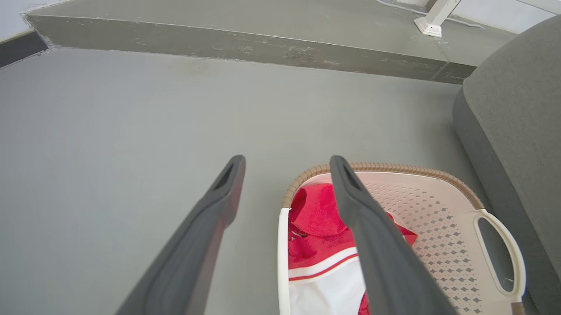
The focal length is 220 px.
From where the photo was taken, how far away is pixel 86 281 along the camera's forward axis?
27.2 cm

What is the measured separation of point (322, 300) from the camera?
0.747 ft

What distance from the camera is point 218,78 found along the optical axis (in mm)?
478

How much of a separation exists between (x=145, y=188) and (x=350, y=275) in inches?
12.88

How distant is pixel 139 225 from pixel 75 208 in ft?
0.332

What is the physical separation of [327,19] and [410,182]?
1.503ft

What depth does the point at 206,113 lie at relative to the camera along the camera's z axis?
1.412ft

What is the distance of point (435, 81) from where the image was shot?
0.612m

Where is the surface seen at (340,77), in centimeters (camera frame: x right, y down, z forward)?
(15.6, -19.1, 55.3)

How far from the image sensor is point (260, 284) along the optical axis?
31.0 centimetres

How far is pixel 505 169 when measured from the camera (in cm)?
35.8

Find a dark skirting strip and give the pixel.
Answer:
(19, 48)

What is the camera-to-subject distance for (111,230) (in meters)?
0.307

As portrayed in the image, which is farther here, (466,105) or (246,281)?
(466,105)

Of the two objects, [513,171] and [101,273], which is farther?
[513,171]

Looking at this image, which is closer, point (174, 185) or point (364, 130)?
point (174, 185)

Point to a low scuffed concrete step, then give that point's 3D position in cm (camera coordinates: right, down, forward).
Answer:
[245, 43], at (-7.9, -24.1, 47.7)

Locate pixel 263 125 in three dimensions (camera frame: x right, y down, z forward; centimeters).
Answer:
(-3.5, -5.2, 44.1)

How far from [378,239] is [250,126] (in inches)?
15.26
